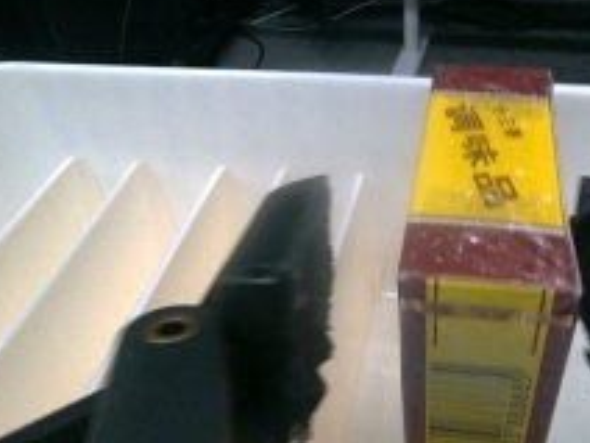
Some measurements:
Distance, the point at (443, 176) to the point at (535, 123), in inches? 0.7
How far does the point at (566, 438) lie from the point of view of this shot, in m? 0.176
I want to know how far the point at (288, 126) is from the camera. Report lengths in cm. 19.6
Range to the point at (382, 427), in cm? 19.1
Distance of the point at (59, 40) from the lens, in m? 1.418
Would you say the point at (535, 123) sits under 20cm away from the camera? yep
